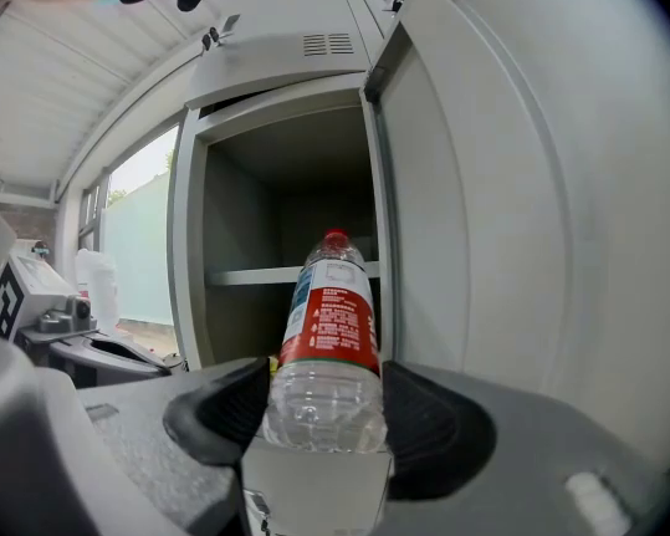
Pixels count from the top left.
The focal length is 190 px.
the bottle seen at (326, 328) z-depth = 10 centimeters.
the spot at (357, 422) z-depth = 7 centimeters.
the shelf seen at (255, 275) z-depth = 25 centimeters.
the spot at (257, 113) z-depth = 20 centimeters.
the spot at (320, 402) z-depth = 7 centimeters.
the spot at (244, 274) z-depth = 25 centimeters.
